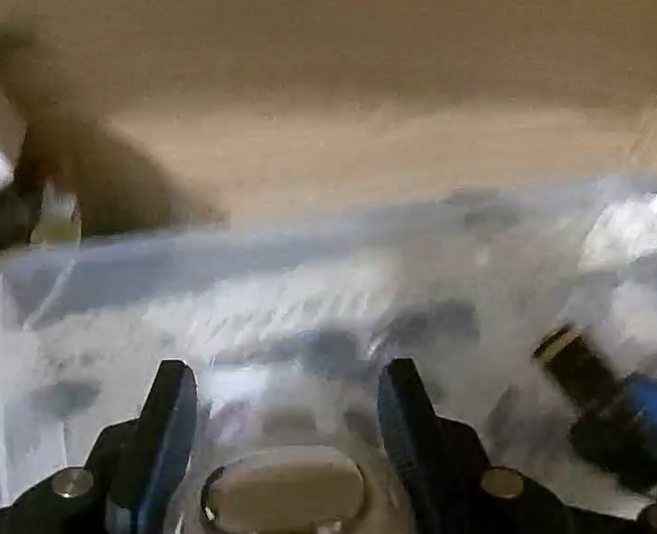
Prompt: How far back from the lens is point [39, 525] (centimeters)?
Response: 6.6 cm

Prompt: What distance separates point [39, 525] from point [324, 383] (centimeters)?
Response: 16.2 cm

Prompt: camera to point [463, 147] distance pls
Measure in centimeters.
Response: 33.5 cm

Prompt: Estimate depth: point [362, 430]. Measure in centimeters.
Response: 21.2 cm

